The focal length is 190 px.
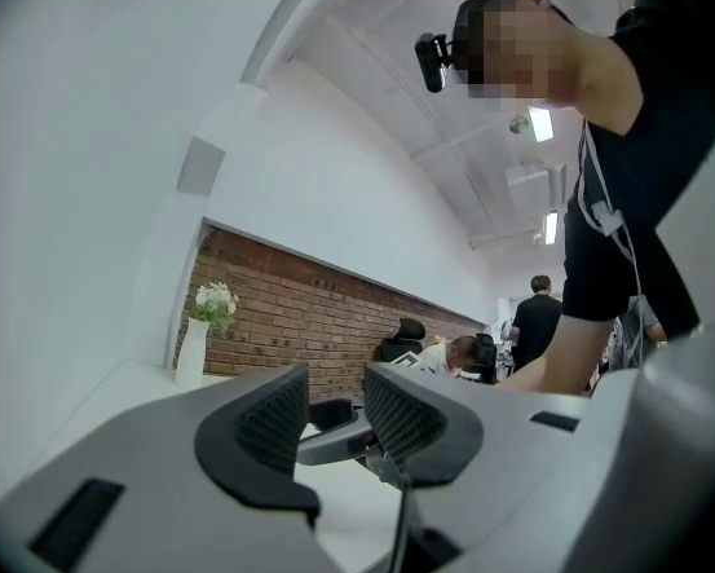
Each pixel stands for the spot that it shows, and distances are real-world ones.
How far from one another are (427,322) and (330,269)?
4.553 ft

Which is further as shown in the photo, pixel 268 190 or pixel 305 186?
pixel 305 186

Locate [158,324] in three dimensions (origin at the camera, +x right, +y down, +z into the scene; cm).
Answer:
(-69.8, 14.8, 48.7)

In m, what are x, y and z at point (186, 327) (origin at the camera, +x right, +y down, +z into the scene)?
(-0.752, 0.199, 0.677)

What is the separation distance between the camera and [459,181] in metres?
2.159

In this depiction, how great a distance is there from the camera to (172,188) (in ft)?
1.575

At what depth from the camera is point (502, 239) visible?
283.0cm

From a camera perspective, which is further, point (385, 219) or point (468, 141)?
point (468, 141)

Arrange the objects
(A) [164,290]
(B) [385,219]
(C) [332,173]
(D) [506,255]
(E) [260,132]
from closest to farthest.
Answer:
(A) [164,290] < (E) [260,132] < (C) [332,173] < (B) [385,219] < (D) [506,255]

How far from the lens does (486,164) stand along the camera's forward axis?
6.469 feet

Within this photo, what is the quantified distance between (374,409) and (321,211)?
42.68 inches

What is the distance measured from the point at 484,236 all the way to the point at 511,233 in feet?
1.539

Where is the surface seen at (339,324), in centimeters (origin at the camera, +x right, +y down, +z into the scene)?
(-11.6, 24.7, 126.6)

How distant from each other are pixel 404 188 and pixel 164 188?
178.9 centimetres

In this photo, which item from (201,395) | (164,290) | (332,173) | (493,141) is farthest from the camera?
(493,141)

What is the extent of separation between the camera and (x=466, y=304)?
277.9 centimetres

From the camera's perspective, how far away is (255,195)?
782mm

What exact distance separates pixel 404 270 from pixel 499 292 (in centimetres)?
357.8

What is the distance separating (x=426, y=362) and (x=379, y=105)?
2.110 meters

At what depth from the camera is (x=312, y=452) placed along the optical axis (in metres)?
0.158

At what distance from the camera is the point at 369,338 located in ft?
4.784

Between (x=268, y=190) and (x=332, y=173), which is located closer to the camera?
(x=268, y=190)

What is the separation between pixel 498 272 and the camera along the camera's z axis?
12.933 ft
